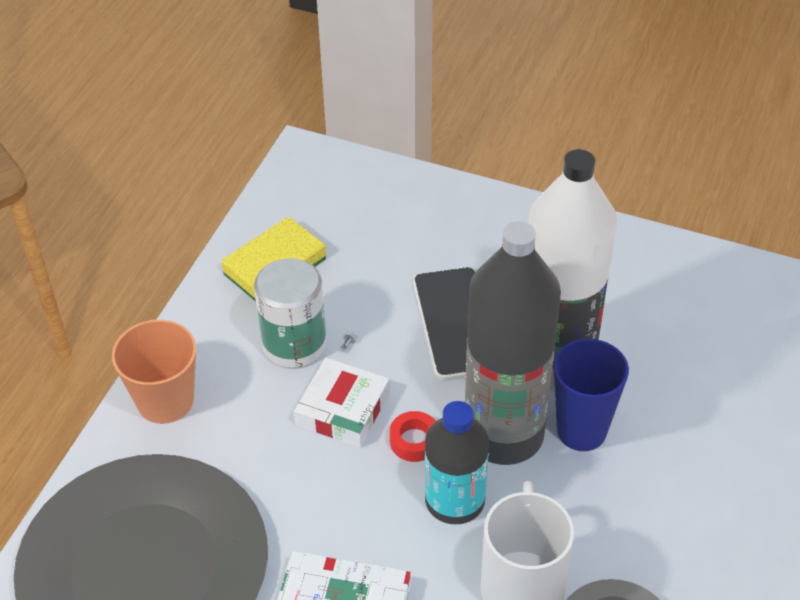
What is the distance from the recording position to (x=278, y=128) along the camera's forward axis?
3.11m

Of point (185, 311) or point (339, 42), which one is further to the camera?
point (339, 42)

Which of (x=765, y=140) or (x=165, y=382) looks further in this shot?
(x=765, y=140)

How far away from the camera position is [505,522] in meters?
1.35

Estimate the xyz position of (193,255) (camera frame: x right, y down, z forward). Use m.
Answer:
(-0.428, -0.092, 2.858)

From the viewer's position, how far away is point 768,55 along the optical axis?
3.27 metres

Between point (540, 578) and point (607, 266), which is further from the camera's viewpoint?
point (607, 266)

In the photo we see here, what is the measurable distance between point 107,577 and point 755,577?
649mm

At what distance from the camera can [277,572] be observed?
1390mm

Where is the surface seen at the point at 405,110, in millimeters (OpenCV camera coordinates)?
(11, -363, 2641)

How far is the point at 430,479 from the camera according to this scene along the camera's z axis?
4.549ft

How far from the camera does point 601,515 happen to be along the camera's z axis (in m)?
1.43

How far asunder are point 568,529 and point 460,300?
0.39 meters

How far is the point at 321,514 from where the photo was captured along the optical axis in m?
1.43

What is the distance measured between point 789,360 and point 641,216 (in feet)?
4.53

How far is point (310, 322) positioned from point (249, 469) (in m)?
0.17

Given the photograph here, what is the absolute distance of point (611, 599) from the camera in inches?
52.96
